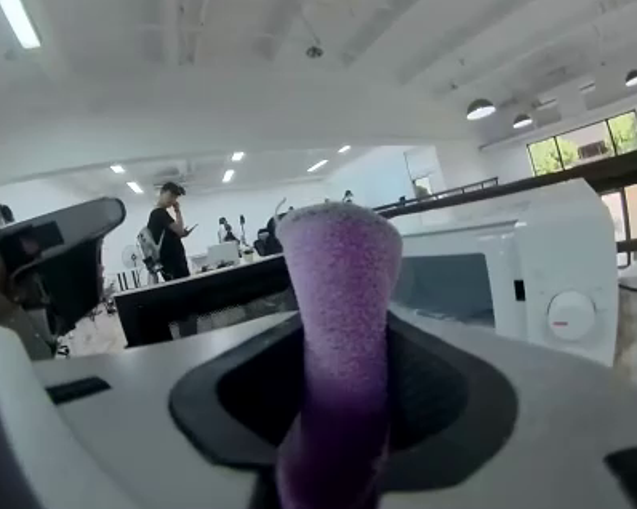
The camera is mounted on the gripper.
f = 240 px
the cloth @ (336,367) z-depth (feet) ... 0.3
the surface at (330,335) depth estimate (feet) ... 0.3
greater camera distance (the surface at (540,77), the surface at (202,96)) ... surface at (540,77)
